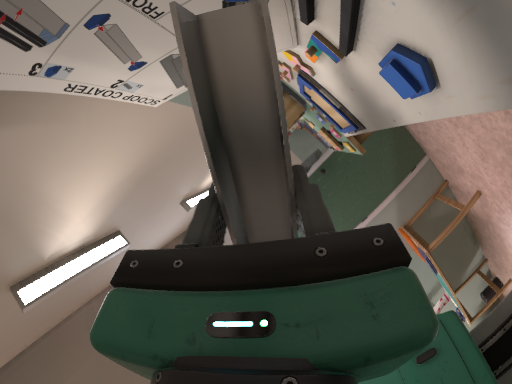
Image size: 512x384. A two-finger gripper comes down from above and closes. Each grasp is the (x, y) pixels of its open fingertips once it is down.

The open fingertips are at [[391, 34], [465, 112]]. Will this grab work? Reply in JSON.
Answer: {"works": false, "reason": "slips"}

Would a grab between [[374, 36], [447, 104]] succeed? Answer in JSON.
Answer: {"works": true}

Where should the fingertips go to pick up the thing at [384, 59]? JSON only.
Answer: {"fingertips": [[380, 42], [435, 99]]}

